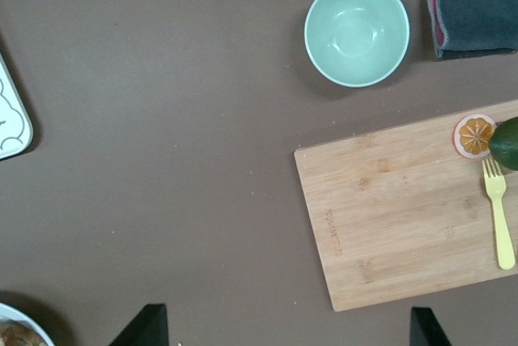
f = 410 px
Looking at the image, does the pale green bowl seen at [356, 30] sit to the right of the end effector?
Yes
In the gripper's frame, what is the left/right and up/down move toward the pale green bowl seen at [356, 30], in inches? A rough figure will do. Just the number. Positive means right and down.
2, -7
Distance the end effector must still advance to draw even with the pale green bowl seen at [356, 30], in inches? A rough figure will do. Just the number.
15
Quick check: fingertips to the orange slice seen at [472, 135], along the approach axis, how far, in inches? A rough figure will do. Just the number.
15
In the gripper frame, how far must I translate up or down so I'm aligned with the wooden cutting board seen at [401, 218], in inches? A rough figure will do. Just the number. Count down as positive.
2
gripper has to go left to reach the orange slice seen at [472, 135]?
No
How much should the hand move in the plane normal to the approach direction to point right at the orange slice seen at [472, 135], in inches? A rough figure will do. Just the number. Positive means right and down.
8, -2
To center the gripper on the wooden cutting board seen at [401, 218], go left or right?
right
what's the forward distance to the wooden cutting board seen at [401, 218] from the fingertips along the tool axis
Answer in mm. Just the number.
387
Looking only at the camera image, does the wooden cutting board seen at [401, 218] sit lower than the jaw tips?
No
